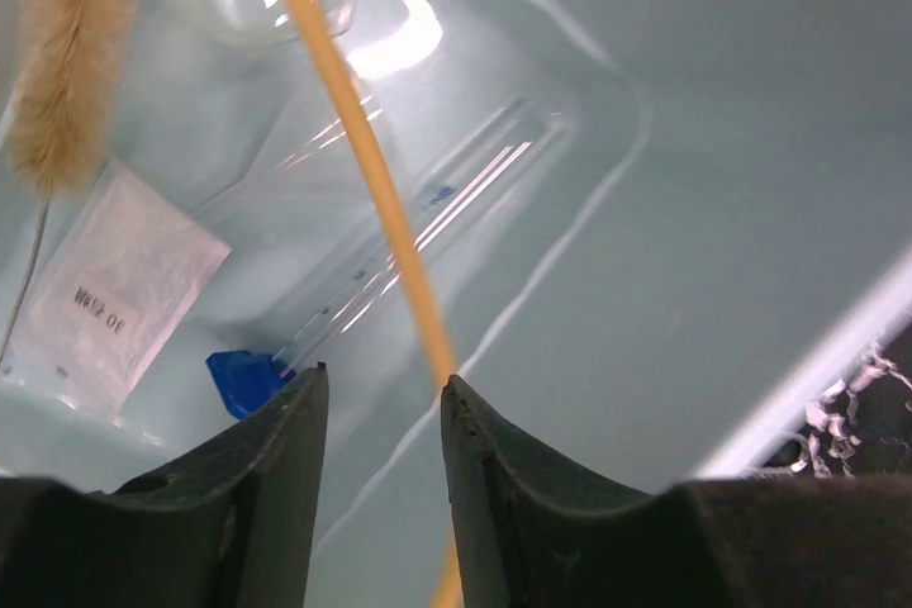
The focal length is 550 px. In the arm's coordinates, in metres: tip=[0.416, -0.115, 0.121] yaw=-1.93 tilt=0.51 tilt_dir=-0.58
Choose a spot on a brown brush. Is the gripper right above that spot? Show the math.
Brown brush: at (72, 31)
Going straight down, the gripper lands at: (356, 268)
Error right in the image ~ -0.078 m
Error up in the image ~ 0.087 m
Image right, in the arm's axes = (cos(yaw), sin(yaw)) = (cos(-1.93), sin(-1.93)) = (-0.352, -0.936)
Image up, in the arm's axes = (-sin(yaw), cos(yaw)) = (0.936, -0.352)
Move = error right * image right + error up * image up = -0.078 * (-0.352, -0.936) + 0.087 * (0.936, -0.352) = (0.109, 0.042) m
Goal = tip + move = (0.416, -0.115) + (0.109, 0.042) = (0.525, -0.073) m
Distance to move = sqrt(0.109**2 + 0.042**2) = 0.117 m
Lined up (within 0.02 m)? 0.117 >= 0.02, so no
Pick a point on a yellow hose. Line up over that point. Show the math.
Yellow hose: at (352, 108)
Going straight down, the gripper lands at: (356, 268)
Error right in the image ~ -0.001 m
Error up in the image ~ 0.066 m
Image right, in the arm's axes = (cos(yaw), sin(yaw)) = (cos(-1.93), sin(-1.93)) = (-0.352, -0.936)
Image up, in the arm's axes = (-sin(yaw), cos(yaw)) = (0.936, -0.352)
Move = error right * image right + error up * image up = -0.001 * (-0.352, -0.936) + 0.066 * (0.936, -0.352) = (0.062, -0.022) m
Goal = tip + move = (0.416, -0.115) + (0.062, -0.022) = (0.478, -0.137) m
Distance to move = sqrt(0.062**2 + (-0.022)**2) = 0.066 m
Lined up already (within 0.02 m)? 0.066 >= 0.02, so no
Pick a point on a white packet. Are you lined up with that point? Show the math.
White packet: at (132, 266)
Going straight down, the gripper lands at: (356, 268)
Error right in the image ~ -0.089 m
Error up in the image ~ 0.007 m
Image right, in the arm's axes = (cos(yaw), sin(yaw)) = (cos(-1.93), sin(-1.93)) = (-0.352, -0.936)
Image up, in the arm's axes = (-sin(yaw), cos(yaw)) = (0.936, -0.352)
Move = error right * image right + error up * image up = -0.089 * (-0.352, -0.936) + 0.007 * (0.936, -0.352) = (0.038, 0.081) m
Goal = tip + move = (0.416, -0.115) + (0.038, 0.081) = (0.454, -0.034) m
Distance to move = sqrt(0.038**2 + 0.081**2) = 0.089 m
Lined up (within 0.02 m)? 0.089 >= 0.02, so no
